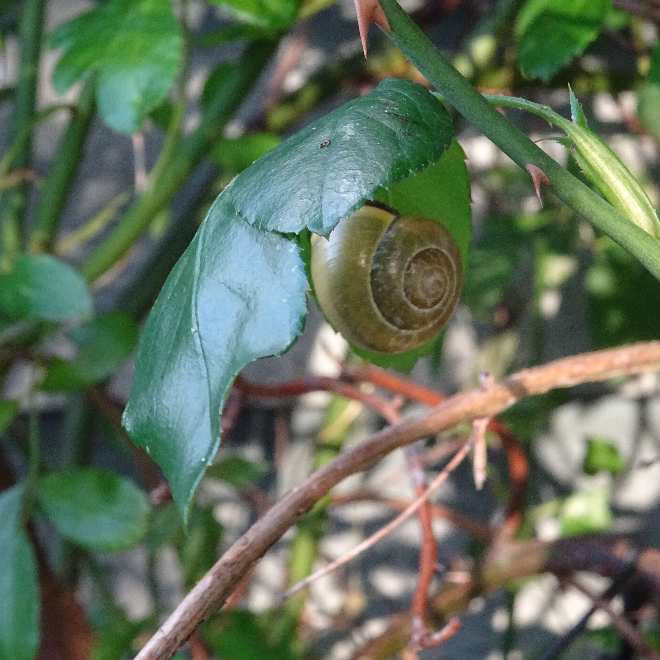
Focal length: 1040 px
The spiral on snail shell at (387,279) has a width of 2 cm.
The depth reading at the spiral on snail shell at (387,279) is 15 cm.
